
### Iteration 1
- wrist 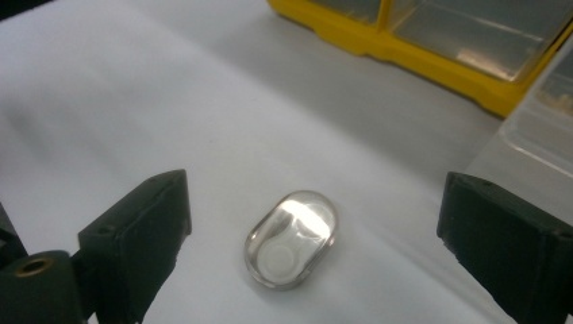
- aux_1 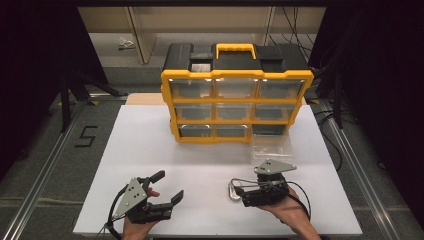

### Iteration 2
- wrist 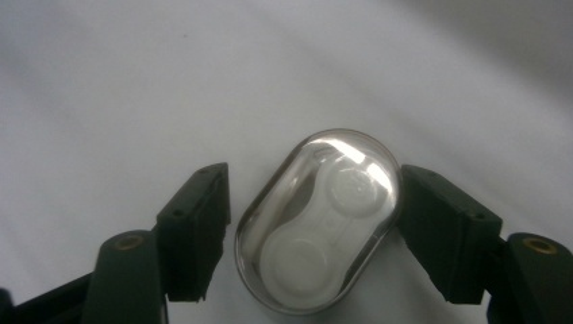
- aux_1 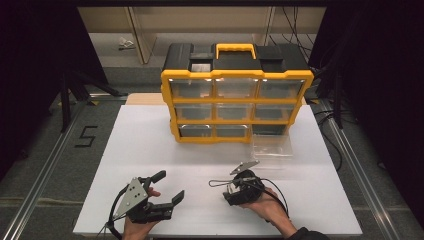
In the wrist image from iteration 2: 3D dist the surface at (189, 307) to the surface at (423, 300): 0.08 m
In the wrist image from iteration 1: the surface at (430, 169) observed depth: 0.21 m
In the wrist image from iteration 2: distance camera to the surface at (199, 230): 0.07 m
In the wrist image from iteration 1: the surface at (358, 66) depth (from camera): 0.27 m
